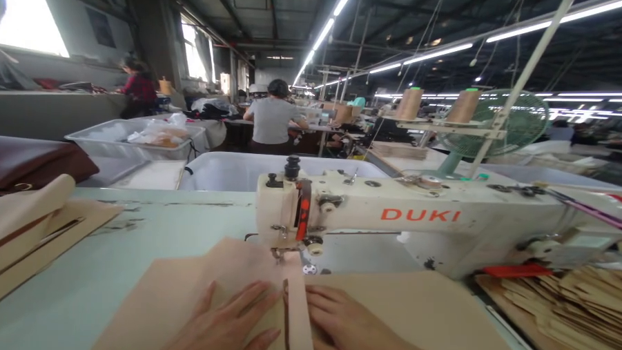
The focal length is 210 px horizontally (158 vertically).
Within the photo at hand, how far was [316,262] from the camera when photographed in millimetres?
370

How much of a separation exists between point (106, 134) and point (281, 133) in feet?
4.126

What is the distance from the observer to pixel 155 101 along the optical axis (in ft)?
11.172

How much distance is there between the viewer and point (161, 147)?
4.071 feet

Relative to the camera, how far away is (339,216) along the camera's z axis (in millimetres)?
256

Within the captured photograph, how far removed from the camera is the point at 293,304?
0.881 feet

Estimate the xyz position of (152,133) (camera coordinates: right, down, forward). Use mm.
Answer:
(-931, -322, 1248)

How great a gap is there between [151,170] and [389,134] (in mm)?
1458

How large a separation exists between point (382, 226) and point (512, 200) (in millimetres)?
185

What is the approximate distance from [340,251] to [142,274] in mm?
327

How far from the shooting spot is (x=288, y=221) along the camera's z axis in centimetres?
25.4

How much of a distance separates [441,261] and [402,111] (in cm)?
51.1

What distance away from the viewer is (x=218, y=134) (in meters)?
1.793

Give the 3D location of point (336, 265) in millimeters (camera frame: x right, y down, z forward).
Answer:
(46, 215, 370)

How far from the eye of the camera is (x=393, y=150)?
1.420 m

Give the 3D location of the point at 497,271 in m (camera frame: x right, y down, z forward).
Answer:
(0.284, 0.196, 0.321)

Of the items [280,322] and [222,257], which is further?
[222,257]

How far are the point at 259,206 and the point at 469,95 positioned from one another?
63.2 centimetres

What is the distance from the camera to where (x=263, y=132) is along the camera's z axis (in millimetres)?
1779
